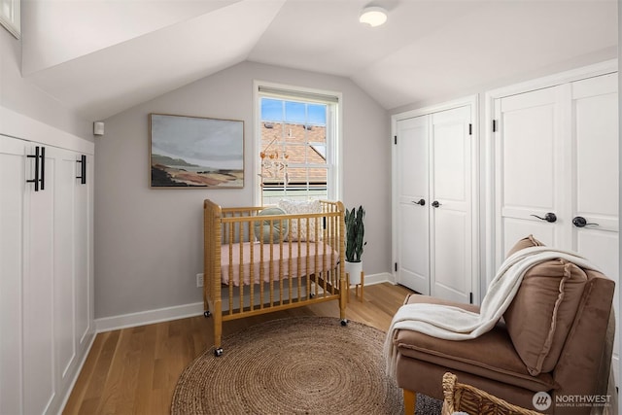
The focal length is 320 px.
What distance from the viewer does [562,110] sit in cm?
220

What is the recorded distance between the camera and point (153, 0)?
1.32m

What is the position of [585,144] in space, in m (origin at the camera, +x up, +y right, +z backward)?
(0.42, 1.82, -2.09)

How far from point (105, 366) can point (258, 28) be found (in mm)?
2473

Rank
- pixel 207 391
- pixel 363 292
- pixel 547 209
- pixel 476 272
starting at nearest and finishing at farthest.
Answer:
1. pixel 207 391
2. pixel 547 209
3. pixel 476 272
4. pixel 363 292

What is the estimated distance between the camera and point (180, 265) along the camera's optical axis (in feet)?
9.32

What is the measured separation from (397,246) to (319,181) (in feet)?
4.01

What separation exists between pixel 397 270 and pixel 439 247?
2.29 feet

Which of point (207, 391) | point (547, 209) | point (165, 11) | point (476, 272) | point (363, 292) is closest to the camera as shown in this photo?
point (165, 11)

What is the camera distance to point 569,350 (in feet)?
4.06

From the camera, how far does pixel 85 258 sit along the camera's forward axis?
2.17m

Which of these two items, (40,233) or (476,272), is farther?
(476,272)

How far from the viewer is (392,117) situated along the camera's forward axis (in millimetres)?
3709

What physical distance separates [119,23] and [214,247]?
4.70 feet

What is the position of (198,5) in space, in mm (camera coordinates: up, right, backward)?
(908, -504, -1419)

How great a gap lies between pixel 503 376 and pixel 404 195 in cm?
248

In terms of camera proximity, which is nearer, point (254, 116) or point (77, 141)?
point (77, 141)

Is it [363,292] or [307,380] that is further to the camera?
[363,292]

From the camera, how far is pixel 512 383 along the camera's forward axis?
132 centimetres

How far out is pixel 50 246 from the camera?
59.1 inches

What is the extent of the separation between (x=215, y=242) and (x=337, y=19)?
6.09 feet

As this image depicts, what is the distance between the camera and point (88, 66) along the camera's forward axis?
4.64ft

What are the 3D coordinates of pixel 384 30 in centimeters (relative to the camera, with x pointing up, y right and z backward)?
(139, 58, -249)
